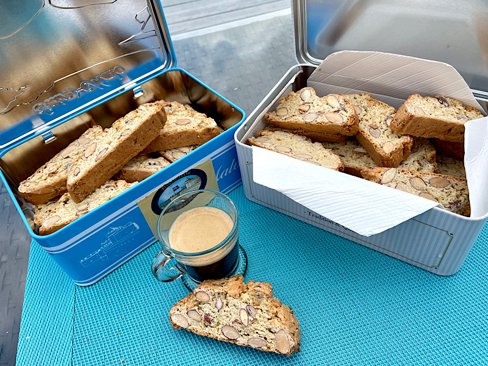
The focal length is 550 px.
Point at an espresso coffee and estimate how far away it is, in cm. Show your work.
Pixel: (205, 239)
Opposite edges: (190, 210), (221, 277)
Size in pixels = √((221 - 190)² + (277 - 210)²) = 74 px
Physical size ≈ 5.7 cm
Depth = focal length · physical size / size in pixels = 550 · 5.7 / 74 = 42.4 cm
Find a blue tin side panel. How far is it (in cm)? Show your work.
Pixel: (127, 219)
Opposite edges: (60, 265), (243, 118)
Size in pixels = √((243 - 60)² + (265 - 118)²) = 235 px
Physical size ≈ 19.0 cm
Depth = focal length · physical size / size in pixels = 550 · 19.0 / 235 = 44.5 cm
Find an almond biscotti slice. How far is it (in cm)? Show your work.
Pixel: (239, 315)
Opposite edges: (178, 301), (299, 329)
Size in pixels = √((299 - 178)² + (329 - 301)²) = 124 px
Physical size ≈ 9.1 cm
Depth = focal length · physical size / size in pixels = 550 · 9.1 / 124 = 40.4 cm
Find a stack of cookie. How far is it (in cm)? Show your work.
Pixel: (379, 140)
Opposite edges: (265, 116), (463, 157)
Size in pixels = √((463 - 265)² + (157 - 116)²) = 202 px
Physical size ≈ 17.1 cm
Depth = focal length · physical size / size in pixels = 550 · 17.1 / 202 = 46.6 cm
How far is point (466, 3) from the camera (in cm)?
43.8
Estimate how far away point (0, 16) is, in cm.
44.0
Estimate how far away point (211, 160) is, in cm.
46.5
